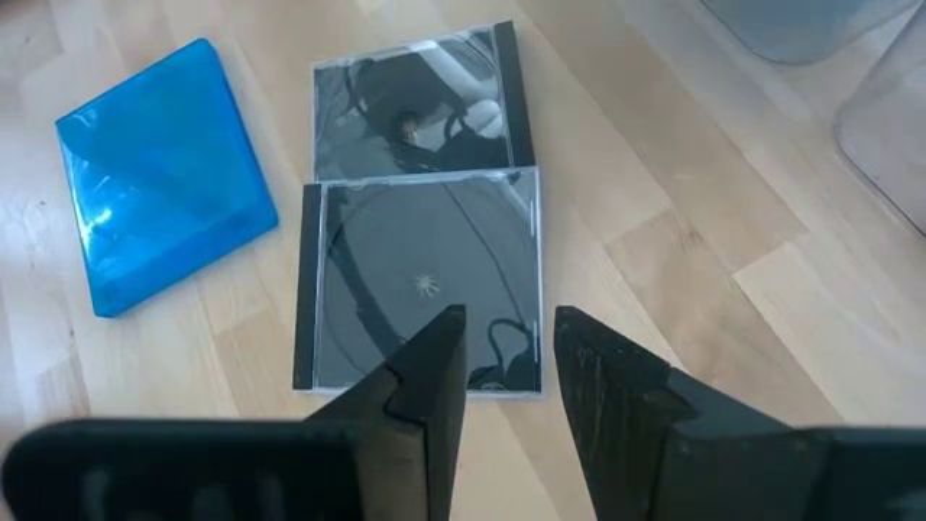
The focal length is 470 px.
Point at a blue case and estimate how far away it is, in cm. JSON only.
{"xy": [168, 187], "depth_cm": 32.2}
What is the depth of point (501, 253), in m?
0.27
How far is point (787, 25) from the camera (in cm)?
27.8
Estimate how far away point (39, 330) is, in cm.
32.2
